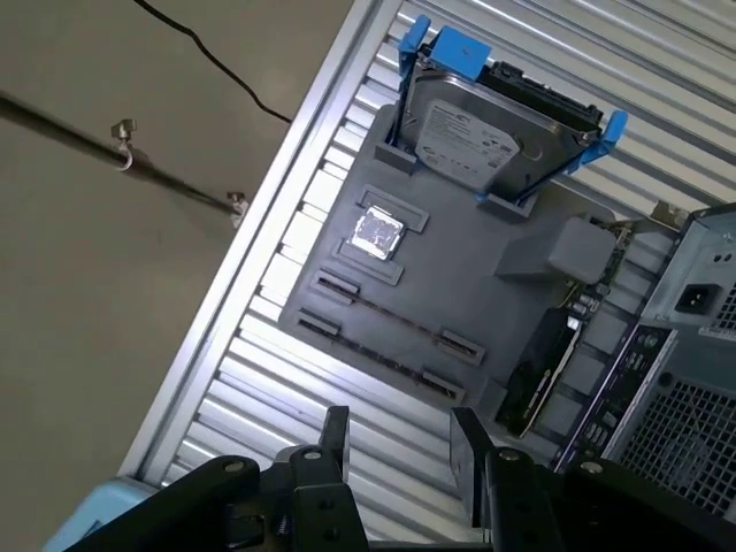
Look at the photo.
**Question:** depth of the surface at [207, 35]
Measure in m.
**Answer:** 1.167 m.

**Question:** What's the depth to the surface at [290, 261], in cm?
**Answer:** 37.9 cm.

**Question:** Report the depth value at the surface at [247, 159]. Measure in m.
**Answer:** 1.164 m.

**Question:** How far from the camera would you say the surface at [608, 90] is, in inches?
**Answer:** 14.9 in.

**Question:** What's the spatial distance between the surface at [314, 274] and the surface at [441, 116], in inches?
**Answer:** 6.3 in.

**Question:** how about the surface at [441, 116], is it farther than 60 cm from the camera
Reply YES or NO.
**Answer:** NO.

